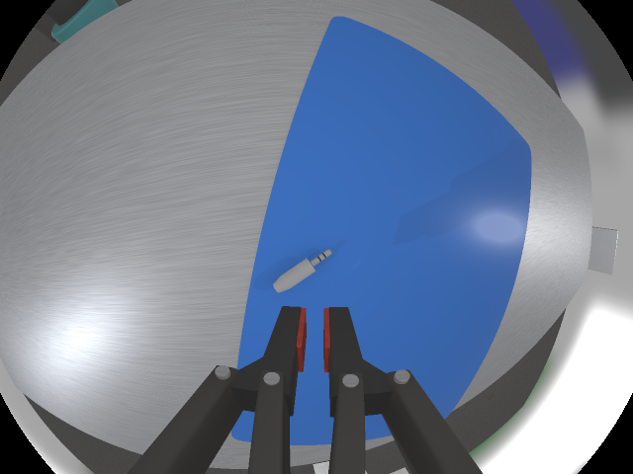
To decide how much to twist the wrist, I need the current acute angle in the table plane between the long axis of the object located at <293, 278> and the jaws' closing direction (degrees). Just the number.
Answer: 33
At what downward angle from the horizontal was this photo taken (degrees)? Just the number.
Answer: 77
